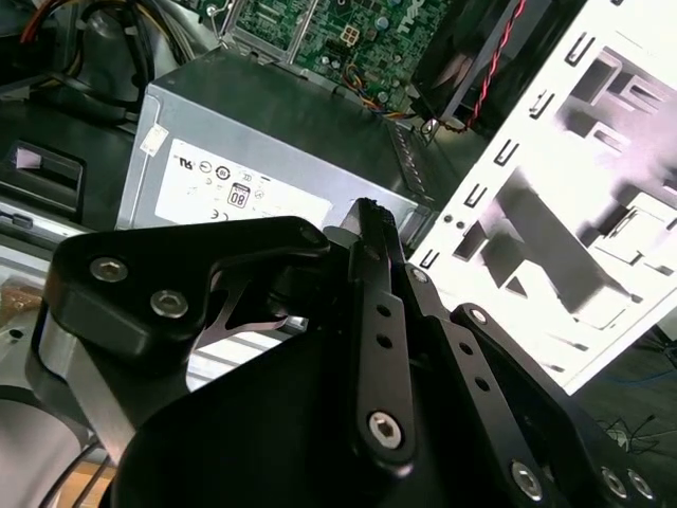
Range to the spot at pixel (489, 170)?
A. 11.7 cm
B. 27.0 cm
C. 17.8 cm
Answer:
C
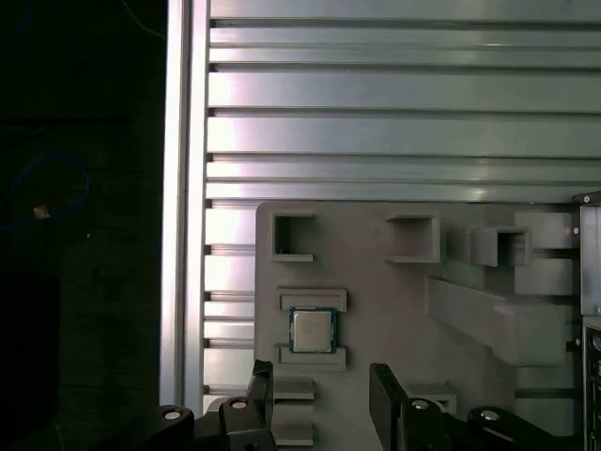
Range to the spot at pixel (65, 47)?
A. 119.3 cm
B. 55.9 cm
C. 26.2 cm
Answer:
A
